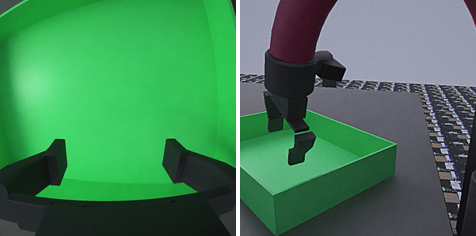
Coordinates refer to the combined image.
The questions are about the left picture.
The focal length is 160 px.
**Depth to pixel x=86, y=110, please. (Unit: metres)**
Maybe 0.190m.

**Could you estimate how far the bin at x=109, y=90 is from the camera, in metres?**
About 0.179m from the camera.

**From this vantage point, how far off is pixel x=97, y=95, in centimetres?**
It's 18.3cm away.

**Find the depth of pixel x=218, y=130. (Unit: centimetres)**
Roughly 15.8cm from the viewpoint.

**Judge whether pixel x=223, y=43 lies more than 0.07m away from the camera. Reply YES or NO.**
YES

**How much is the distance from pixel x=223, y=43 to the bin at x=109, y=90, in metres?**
It's about 0.128m.

